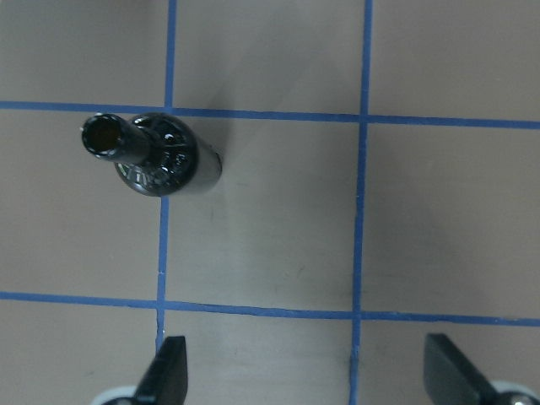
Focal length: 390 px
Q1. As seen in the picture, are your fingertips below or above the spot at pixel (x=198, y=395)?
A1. Above.

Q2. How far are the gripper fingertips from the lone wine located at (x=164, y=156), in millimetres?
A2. ~203 millimetres.

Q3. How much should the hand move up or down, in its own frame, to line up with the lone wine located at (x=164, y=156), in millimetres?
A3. Up: 79 millimetres.

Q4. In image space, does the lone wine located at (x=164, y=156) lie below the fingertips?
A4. No.

